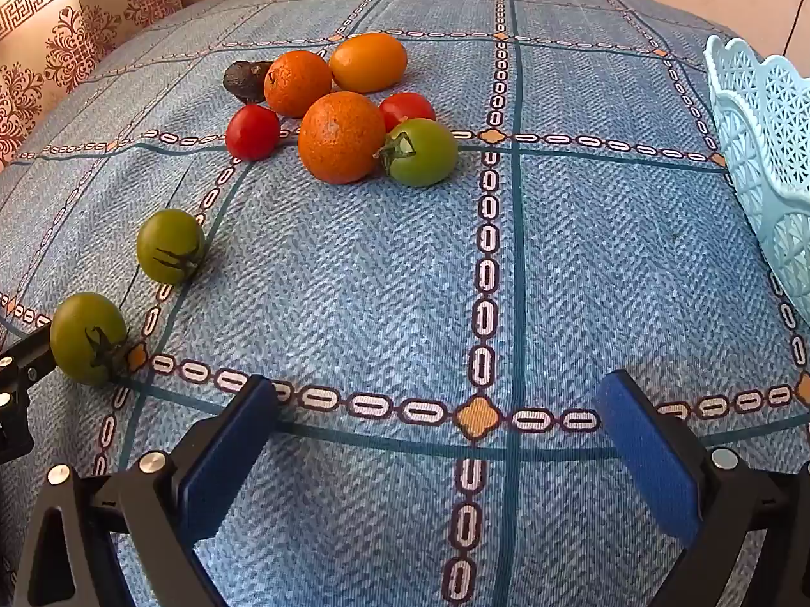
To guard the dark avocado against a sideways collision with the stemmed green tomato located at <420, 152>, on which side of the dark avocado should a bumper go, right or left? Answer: right
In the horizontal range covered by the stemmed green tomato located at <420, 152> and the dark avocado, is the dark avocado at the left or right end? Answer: left
